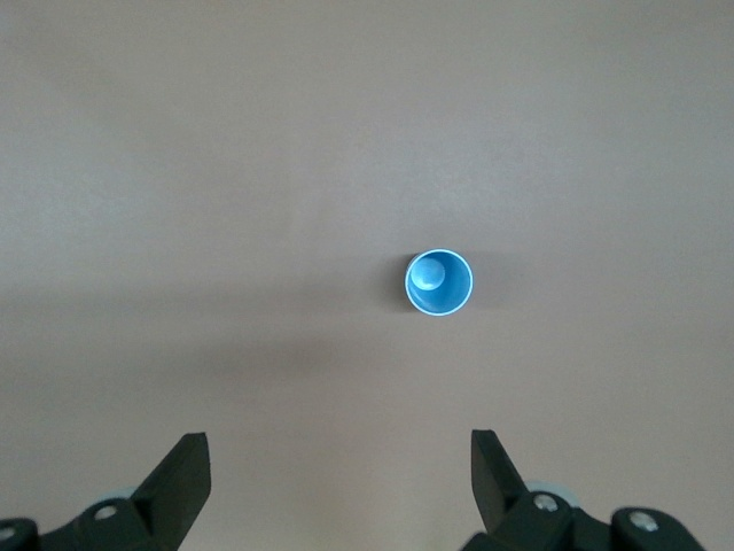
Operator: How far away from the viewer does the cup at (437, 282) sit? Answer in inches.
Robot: Around 24.2 inches
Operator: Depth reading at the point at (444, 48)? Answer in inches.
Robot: Around 23.2 inches
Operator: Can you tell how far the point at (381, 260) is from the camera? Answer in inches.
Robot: Around 24.6 inches
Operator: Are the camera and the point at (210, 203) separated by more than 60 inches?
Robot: No
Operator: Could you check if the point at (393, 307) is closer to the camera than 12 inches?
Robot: No
